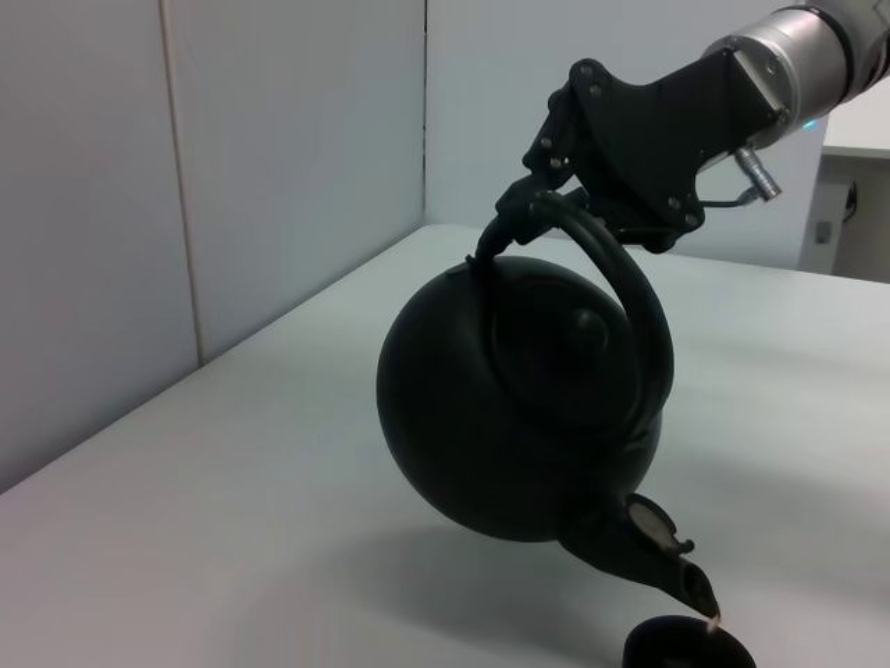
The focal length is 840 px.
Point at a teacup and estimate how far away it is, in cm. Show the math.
Position in the image: (689, 649)
Edge pixels: (626, 641), (737, 641)
Apparent span = 737 - 626 = 111 px
True span ≈ 4.4 cm
Depth = focal length * true span / apparent span = 840 * 4.4 / 111 = 33.3 cm
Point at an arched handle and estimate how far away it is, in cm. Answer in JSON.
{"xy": [629, 285], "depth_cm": 30.7}
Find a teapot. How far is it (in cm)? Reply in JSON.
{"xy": [515, 404], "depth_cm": 33.0}
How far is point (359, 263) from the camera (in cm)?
83.7
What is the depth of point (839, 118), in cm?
184.4
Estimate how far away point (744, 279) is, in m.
0.82
